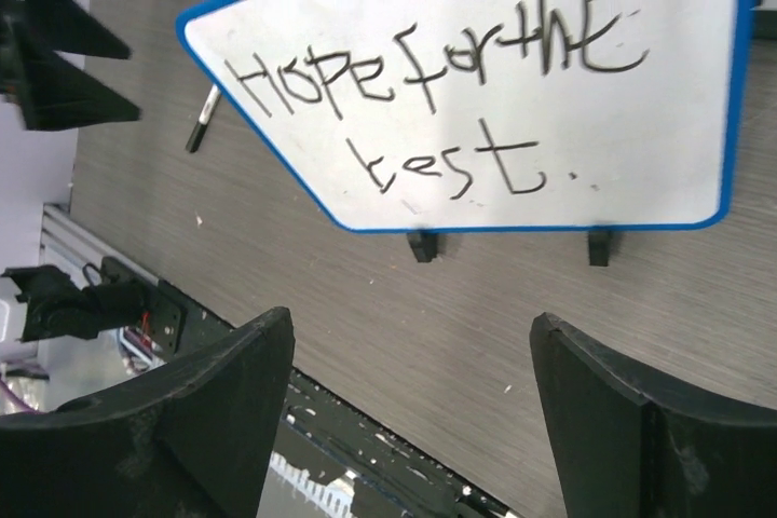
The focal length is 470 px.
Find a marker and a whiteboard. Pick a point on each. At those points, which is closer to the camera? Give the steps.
Marker: at (195, 135), depth ≈ 55.5 cm
Whiteboard: at (472, 116), depth ≈ 26.8 cm
Depths: 26.8 < 55.5
Answer: whiteboard
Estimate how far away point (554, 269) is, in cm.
35.8
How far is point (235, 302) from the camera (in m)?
0.552
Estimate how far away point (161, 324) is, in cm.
61.9
